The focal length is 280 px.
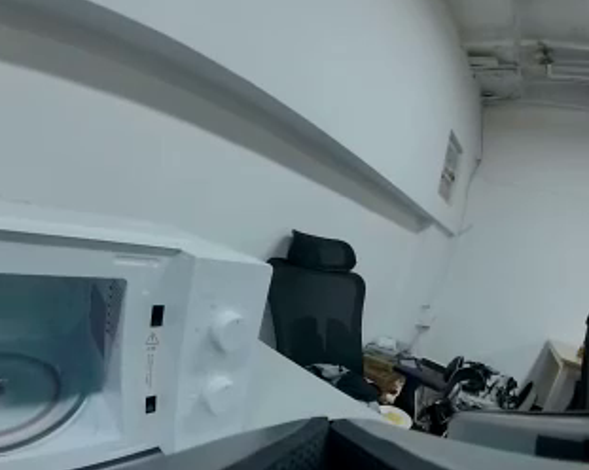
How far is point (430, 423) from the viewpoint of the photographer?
4.055 ft

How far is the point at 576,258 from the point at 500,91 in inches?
72.22

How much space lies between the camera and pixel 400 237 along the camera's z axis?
205.8 centimetres

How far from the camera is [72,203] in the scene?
70.0cm

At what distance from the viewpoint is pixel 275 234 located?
4.066ft

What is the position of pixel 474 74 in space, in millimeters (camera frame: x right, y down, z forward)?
(1681, -1632, 2356)

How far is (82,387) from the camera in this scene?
11.60 inches

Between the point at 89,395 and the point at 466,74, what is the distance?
3.10 meters

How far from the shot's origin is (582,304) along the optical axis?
5.737ft

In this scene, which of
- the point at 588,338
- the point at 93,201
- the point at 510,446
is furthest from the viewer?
the point at 588,338

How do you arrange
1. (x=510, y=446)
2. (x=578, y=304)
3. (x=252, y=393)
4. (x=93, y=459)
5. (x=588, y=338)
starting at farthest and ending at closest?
1. (x=578, y=304)
2. (x=588, y=338)
3. (x=252, y=393)
4. (x=93, y=459)
5. (x=510, y=446)

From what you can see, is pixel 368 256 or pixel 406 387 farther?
pixel 368 256

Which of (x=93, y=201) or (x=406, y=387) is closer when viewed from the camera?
(x=93, y=201)

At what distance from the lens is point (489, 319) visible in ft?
7.49

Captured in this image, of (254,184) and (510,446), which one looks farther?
(254,184)

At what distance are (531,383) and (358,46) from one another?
2.57 metres

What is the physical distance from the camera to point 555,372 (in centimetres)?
135.8

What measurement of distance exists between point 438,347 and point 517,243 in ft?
4.34

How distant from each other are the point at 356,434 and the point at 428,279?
2.78 meters

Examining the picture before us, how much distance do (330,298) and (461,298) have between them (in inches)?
79.33

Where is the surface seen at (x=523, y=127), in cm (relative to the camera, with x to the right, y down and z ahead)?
(233.0, -122.0, 242.1)

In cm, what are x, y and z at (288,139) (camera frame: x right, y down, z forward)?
(-2.7, -40.2, 120.3)

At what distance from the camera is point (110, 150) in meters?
0.76
